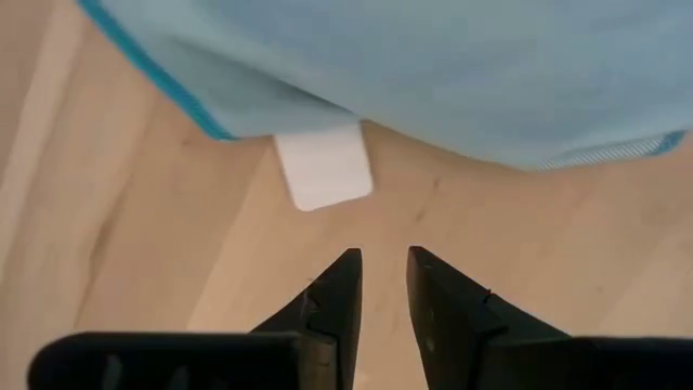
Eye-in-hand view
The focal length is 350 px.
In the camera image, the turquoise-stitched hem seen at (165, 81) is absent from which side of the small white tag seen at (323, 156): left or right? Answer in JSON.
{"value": "right"}
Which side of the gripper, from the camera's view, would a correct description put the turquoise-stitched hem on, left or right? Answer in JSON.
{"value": "left"}
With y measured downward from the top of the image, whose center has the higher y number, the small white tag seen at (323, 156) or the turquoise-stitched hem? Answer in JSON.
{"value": "the small white tag"}
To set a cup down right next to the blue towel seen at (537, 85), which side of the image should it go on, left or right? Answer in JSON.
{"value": "right"}
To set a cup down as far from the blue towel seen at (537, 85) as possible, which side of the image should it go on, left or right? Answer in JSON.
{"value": "left"}
